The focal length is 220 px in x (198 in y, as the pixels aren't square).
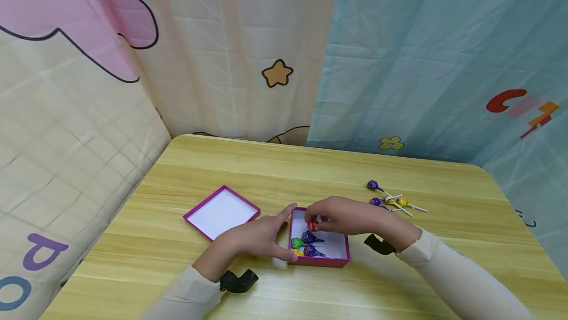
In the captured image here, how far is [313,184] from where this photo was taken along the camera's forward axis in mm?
587

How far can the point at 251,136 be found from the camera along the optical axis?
2.462ft

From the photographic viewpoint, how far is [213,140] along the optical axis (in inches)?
27.98

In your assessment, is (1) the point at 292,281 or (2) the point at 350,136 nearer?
(1) the point at 292,281

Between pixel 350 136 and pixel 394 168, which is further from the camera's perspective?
pixel 350 136

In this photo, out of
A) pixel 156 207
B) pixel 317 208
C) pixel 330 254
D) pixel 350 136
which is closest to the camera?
pixel 317 208

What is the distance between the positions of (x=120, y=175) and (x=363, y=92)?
0.668m

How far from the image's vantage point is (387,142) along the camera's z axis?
2.452 feet

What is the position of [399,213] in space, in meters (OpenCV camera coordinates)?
(0.294, 0.151, 0.542)

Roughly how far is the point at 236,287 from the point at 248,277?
2.4 cm

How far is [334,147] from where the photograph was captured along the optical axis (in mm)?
754

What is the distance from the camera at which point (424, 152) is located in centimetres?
78.5

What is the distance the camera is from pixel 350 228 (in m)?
0.367

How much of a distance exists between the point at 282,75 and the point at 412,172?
1.628 feet

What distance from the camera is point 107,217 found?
524 millimetres

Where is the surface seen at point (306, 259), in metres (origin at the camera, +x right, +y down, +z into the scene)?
(0.047, 0.226, 0.442)

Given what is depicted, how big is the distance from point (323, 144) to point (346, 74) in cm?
26.3

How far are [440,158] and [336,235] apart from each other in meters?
0.583

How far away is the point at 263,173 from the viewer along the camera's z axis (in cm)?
60.4

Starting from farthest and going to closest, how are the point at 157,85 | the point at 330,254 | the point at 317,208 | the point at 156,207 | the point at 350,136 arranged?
the point at 350,136 > the point at 157,85 > the point at 156,207 > the point at 330,254 > the point at 317,208

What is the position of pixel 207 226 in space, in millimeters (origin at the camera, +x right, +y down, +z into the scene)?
(-166, 160, 479)

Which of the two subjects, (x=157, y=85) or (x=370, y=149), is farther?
(x=370, y=149)

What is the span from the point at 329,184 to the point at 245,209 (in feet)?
0.774
